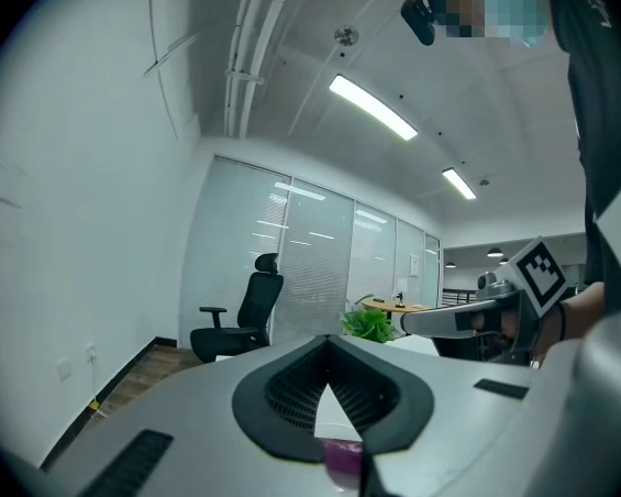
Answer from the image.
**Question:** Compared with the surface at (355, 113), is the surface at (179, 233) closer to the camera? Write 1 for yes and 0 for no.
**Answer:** 1

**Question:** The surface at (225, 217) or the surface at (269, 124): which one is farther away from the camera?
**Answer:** The surface at (269, 124).

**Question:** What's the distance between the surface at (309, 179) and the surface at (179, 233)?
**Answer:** 1.82 meters.

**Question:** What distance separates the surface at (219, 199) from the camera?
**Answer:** 1.85 meters.

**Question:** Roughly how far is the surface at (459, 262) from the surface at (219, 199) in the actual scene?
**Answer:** 5.57 meters.

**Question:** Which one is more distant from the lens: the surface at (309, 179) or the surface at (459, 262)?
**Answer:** The surface at (459, 262).

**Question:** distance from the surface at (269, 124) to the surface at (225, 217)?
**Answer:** 1.57 meters.

